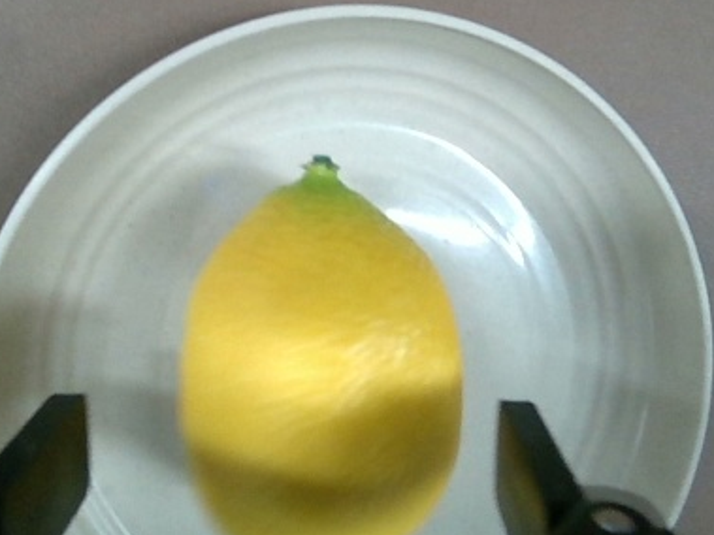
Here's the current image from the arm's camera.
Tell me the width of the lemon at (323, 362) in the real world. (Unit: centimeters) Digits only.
7.6

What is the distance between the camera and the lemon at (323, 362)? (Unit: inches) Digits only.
6.1

